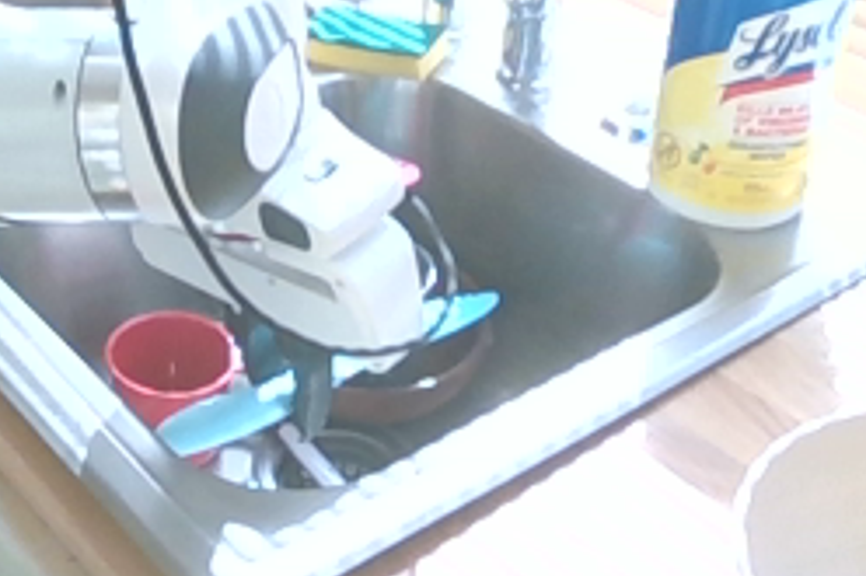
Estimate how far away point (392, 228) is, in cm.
70.3
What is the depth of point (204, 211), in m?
0.591
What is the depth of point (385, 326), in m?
0.706
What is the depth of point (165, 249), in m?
0.807
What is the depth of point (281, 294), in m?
0.748
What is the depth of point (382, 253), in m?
0.695
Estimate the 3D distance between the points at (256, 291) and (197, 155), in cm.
20.0
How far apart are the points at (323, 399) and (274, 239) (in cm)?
16.3
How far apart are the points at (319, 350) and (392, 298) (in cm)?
10.0
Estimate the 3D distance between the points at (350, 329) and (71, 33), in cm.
22.0
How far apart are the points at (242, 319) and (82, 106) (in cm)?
25.4
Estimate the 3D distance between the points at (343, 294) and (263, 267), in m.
0.063
